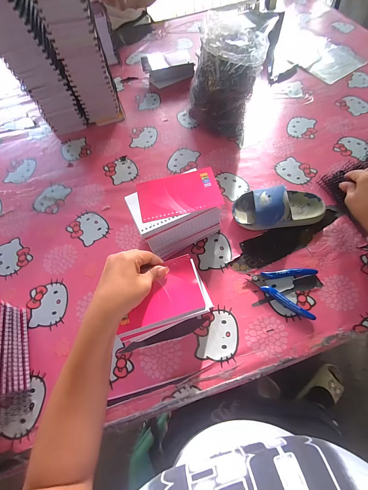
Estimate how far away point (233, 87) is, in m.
0.47
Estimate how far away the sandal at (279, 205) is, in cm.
45.5
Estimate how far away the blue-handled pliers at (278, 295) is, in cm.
40.8
